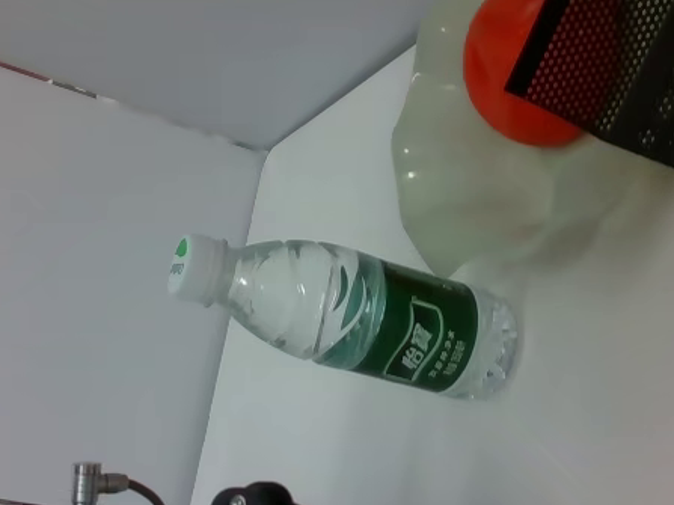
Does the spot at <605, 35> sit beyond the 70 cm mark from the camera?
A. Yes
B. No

B.

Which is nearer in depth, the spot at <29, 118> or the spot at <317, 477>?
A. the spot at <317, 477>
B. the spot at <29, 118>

A.

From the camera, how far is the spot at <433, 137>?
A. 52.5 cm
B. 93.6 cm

A.

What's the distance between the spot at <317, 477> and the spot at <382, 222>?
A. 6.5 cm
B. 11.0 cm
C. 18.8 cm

C.

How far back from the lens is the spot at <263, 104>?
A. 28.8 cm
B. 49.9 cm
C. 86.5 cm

C.

